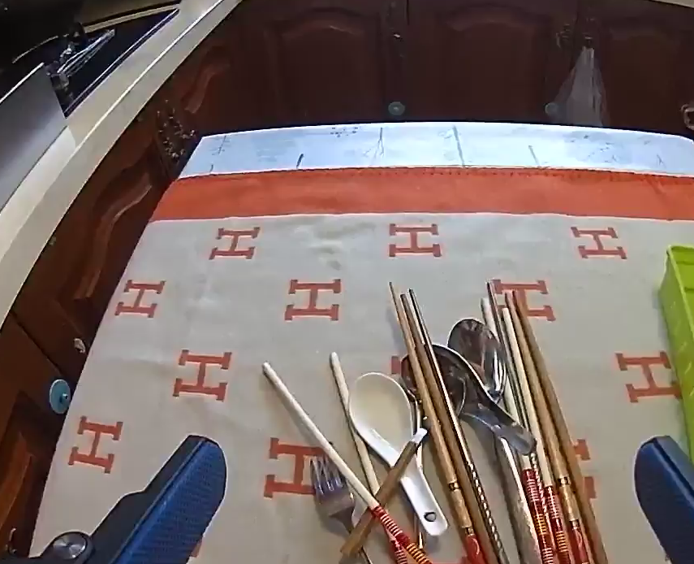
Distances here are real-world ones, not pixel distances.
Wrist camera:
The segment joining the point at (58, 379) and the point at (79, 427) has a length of 139 millimetres.
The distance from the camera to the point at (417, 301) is 403 millimetres.
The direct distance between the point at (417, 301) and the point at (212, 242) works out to 216 millimetres.
